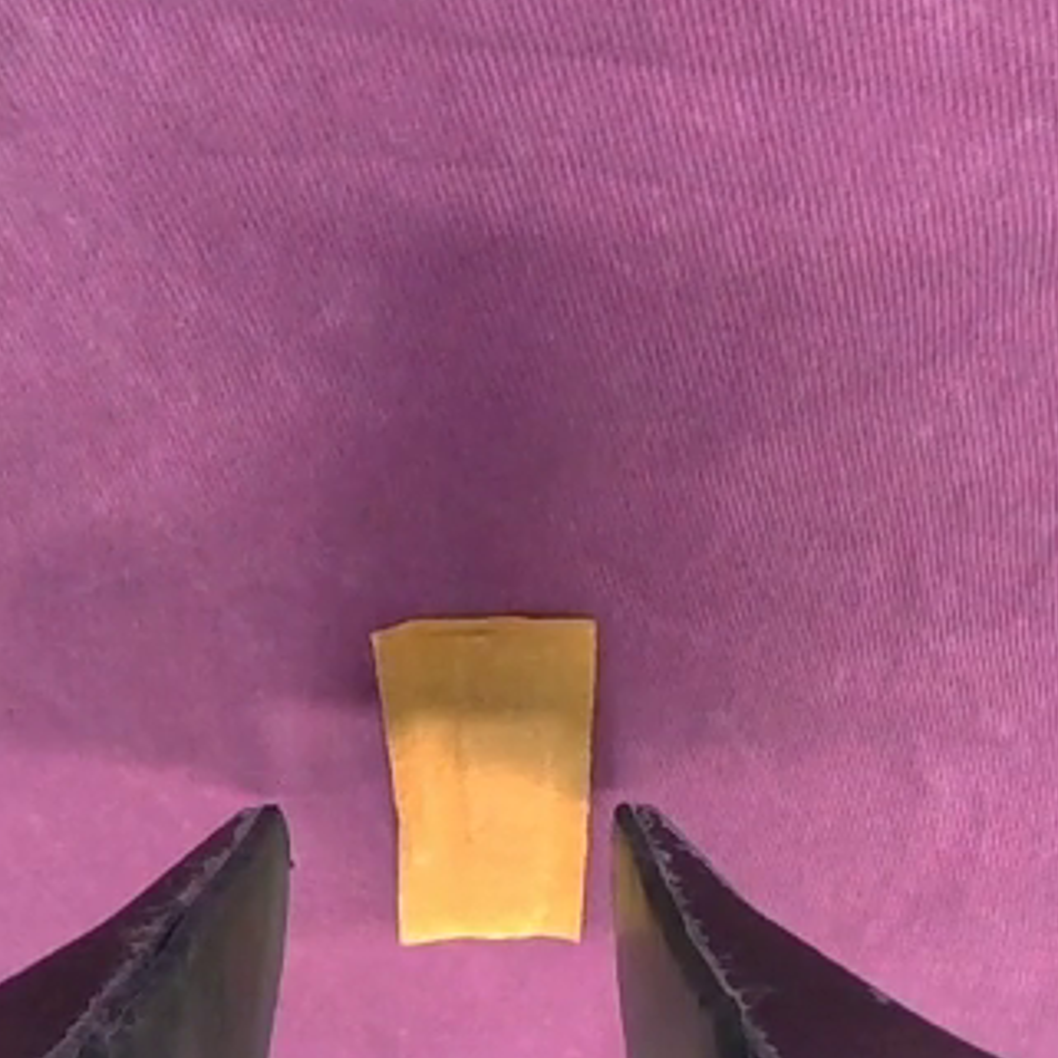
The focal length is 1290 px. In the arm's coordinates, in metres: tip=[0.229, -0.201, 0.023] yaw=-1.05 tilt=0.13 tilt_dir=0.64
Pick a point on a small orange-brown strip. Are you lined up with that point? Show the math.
Small orange-brown strip: pixel (489, 700)
Spot straight below the gripper: (454, 771)
Gap right in the picture ≈ 0.005 m
Gap up in the picture ≈ 0.012 m
Picture right, in the arm's axes = (cos(yaw), sin(yaw)) = (cos(-1.05), sin(-1.05)) = (0.498, -0.867)
Picture up, in the arm's axes = (-sin(yaw), cos(yaw)) = (0.867, 0.498)
Move = gap right · picture right + gap up · picture up = 0.005 · (0.498, -0.867) + 0.012 · (0.867, 0.498) = (0.013, 0.002) m
Target = tip + move = (0.229, -0.201) + (0.013, 0.002) = (0.242, -0.199) m
Distance to move = √(0.013² + 0.002²) = 0.013 m
Lined up (within 0.02 m)? 0.013 < 0.02, so yes
